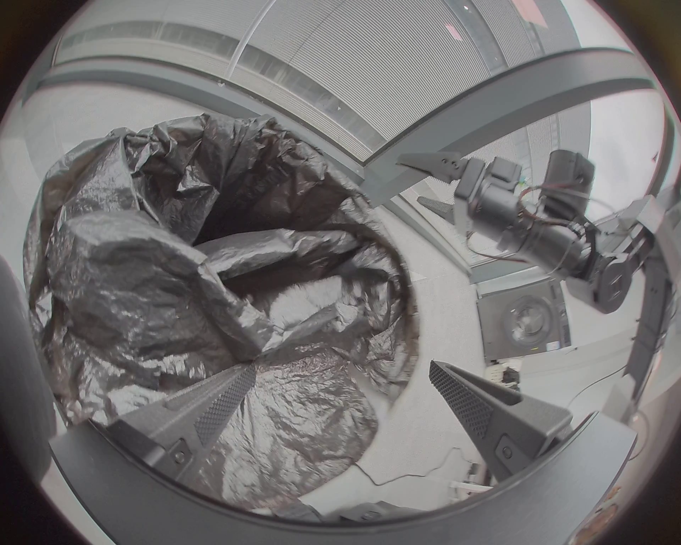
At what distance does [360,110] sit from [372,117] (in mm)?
40

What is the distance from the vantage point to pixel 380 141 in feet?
1.701

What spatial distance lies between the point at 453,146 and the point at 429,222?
2.026 ft

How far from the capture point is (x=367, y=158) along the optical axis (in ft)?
1.888

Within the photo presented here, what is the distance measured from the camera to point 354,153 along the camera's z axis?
55.8 cm

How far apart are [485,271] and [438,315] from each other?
3.478ft

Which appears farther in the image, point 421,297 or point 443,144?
point 421,297

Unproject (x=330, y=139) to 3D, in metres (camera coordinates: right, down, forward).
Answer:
(-0.034, -0.426, 0.502)

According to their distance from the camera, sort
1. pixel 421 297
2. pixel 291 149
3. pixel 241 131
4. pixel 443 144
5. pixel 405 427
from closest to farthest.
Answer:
pixel 241 131 < pixel 291 149 < pixel 443 144 < pixel 405 427 < pixel 421 297

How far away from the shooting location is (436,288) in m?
0.865

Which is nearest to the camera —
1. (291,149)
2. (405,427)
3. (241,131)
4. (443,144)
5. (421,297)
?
(241,131)

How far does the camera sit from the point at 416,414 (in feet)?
1.670

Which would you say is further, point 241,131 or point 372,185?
point 372,185

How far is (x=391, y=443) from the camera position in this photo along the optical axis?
1.327 feet

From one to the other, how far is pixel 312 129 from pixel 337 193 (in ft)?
1.615

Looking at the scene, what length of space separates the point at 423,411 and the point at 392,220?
0.736 meters

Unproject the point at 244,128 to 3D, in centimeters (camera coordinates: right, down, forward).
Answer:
(-6.5, -9.8, 9.5)

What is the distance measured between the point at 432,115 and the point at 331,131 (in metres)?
0.309

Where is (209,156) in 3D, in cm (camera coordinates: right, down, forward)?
(-9.1, -8.2, 9.7)

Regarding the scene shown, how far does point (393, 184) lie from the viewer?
0.499 meters

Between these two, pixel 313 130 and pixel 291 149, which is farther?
pixel 313 130

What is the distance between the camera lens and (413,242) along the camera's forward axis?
800mm

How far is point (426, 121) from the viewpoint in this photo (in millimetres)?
410
